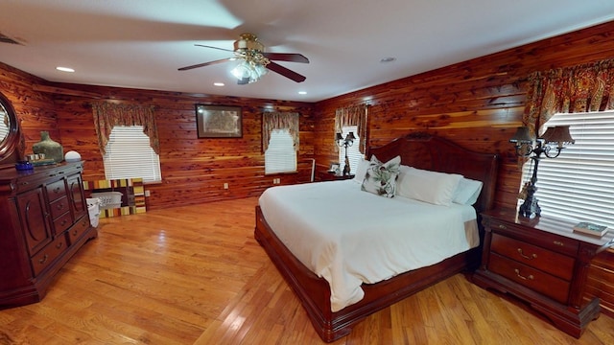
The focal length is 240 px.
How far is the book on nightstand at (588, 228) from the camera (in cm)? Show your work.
Edge pixels: (574, 225), (606, 232)
Real size ≈ 24.5 cm
Size in the image = √((606 − 574)² + (232 − 225)²) = 33 px
Depth = focal length × real size ÷ size in the image = 240 × 24.5 ÷ 33 = 178.2 cm
